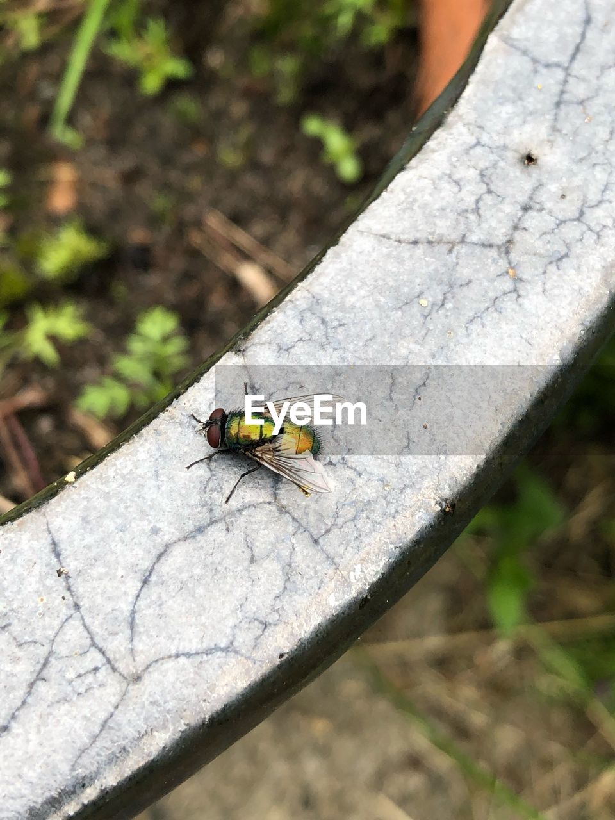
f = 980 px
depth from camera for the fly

8.1cm

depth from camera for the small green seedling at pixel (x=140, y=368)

11.4cm

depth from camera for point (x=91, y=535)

7.2cm

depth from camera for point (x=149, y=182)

13.6cm

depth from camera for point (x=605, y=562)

13.2cm

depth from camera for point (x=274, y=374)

7.6cm

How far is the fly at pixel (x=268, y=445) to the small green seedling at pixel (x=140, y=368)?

3.8cm

